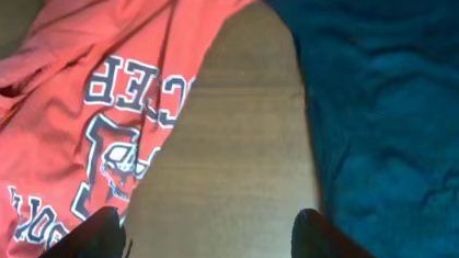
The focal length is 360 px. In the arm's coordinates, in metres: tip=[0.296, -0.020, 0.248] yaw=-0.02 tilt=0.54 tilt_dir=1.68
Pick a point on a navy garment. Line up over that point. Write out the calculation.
Navy garment: pixel (429, 51)
Where the gripper would land: (227, 158)
Offset right in the image ≈ 0.189 m
Offset up in the image ≈ 0.102 m
Image right, in the arm's axes = (cos(yaw), sin(yaw)) = (cos(-0.02), sin(-0.02)) = (1.000, -0.020)
Image up, in the arm's axes = (-sin(yaw), cos(yaw)) = (0.020, 1.000)
Move = offset right · image right + offset up · image up = 0.189 · (1.000, -0.020) + 0.102 · (0.020, 1.000) = (0.191, 0.098) m
New position = tip + move = (0.296, -0.020) + (0.191, 0.098) = (0.487, 0.078) m
Distance to move = √(0.191² + 0.098²) = 0.215 m
Lined up to begin with (within 0.02 m)? 0.215 ≥ 0.02, so no
